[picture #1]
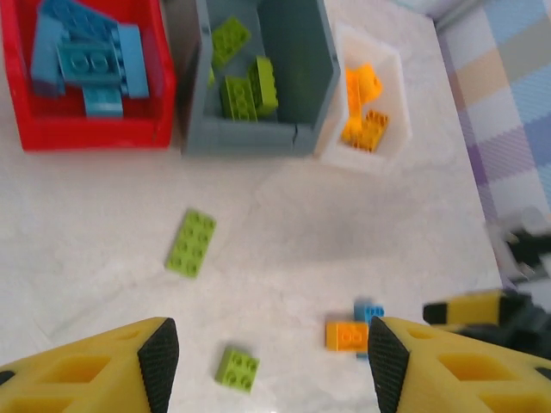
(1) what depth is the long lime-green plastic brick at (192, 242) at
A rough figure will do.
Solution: About 34cm
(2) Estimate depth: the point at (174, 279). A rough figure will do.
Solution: About 33cm
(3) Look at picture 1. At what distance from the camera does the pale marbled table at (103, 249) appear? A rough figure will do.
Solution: About 31cm
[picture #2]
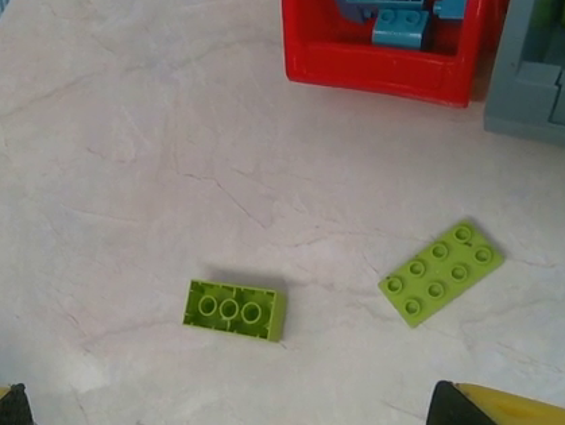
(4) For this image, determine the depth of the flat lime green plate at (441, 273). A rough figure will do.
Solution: About 32cm
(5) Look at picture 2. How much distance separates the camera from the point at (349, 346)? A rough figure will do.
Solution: About 33cm
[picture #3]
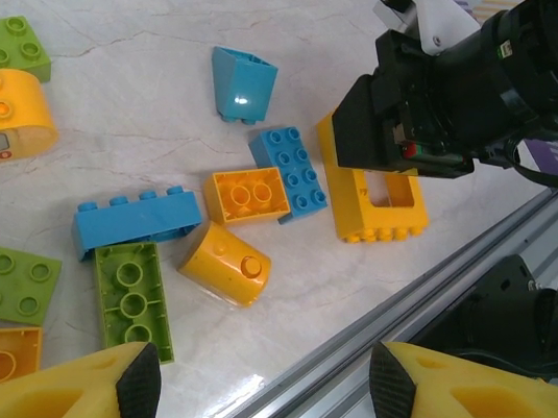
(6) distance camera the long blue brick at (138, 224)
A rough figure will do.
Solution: About 21cm
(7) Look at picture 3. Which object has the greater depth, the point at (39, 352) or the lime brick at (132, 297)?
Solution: The lime brick at (132, 297)
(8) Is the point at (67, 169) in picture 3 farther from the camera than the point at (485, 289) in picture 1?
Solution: Nope
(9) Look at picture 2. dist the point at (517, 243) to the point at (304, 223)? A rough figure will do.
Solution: About 13cm
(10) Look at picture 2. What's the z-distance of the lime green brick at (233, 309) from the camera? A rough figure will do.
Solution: About 35cm
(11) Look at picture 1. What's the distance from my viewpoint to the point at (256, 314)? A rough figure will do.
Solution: About 36cm
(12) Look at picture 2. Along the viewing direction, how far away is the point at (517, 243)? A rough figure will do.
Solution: About 32cm
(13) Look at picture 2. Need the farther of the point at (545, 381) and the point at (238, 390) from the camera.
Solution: The point at (238, 390)
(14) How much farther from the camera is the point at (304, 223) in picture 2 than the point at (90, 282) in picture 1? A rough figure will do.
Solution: 7cm
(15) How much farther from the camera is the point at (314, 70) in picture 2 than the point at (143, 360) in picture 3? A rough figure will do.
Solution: 27cm
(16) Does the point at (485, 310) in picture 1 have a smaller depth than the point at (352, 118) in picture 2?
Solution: Yep
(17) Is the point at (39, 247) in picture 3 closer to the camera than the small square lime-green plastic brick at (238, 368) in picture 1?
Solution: Yep
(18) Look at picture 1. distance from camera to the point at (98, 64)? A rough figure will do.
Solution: About 31cm
